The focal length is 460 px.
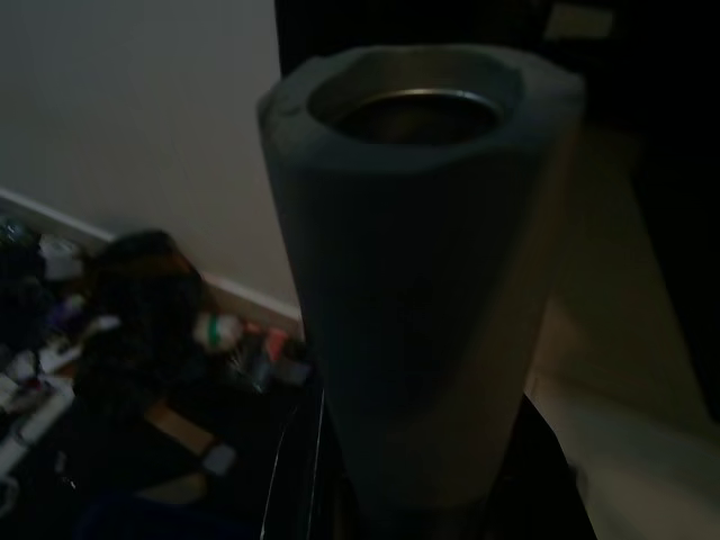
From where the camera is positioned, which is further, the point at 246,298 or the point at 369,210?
the point at 246,298

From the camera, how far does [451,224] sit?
49 millimetres

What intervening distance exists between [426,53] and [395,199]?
27 mm

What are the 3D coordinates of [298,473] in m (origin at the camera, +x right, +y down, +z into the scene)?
(-0.009, 0.028, 0.061)

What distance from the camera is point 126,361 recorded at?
52.8 cm

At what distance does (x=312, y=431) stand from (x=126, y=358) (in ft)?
1.778

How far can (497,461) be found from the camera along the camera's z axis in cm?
6.5

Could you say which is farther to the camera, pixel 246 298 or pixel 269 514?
pixel 246 298

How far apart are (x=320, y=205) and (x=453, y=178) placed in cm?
1.5

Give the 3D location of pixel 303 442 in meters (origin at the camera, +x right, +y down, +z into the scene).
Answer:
(-0.009, 0.025, 0.065)

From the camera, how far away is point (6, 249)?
2.224ft

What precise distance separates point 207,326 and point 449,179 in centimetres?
56.7

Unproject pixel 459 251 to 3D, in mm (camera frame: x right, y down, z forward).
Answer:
(11, -2, 50)

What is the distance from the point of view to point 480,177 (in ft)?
0.157

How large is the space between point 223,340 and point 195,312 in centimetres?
5.2

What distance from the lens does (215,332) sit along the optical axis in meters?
0.565

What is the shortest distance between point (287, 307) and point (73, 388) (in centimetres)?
25.9

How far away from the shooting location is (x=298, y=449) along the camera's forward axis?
64mm

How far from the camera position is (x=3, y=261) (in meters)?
0.661

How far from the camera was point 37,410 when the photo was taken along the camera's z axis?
1.696ft

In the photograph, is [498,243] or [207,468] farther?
[207,468]
